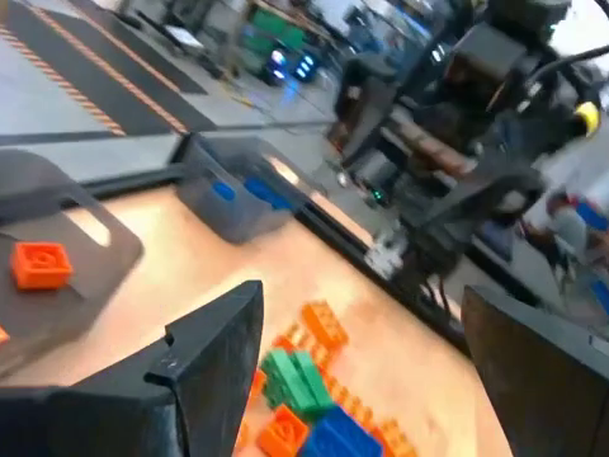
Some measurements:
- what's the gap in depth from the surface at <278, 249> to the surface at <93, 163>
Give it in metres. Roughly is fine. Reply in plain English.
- Approximately 1.35 metres.
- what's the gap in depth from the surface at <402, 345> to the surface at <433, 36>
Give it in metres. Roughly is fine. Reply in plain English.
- Approximately 0.51 metres.
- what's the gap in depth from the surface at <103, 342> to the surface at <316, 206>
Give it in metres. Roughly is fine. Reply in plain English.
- Approximately 0.43 metres.
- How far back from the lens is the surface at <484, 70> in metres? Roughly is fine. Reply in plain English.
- The depth is 0.29 metres.
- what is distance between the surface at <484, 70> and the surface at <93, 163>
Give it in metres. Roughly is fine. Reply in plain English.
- Around 2.03 metres, point to point.
